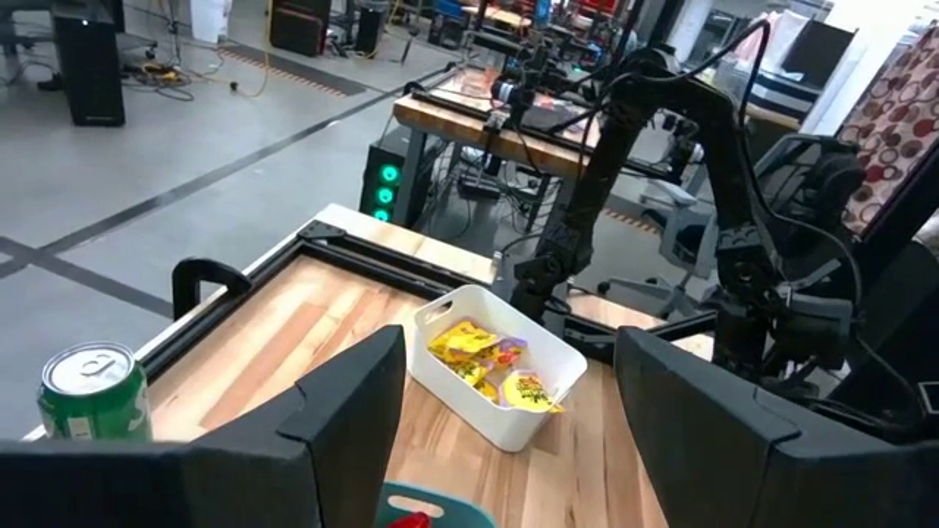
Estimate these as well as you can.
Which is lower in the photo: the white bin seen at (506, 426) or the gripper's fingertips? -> The white bin seen at (506, 426).
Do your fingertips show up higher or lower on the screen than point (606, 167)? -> Lower.
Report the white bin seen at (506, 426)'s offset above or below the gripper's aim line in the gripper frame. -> Down by 28.1 cm.
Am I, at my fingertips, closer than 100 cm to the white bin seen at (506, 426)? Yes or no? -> Yes.
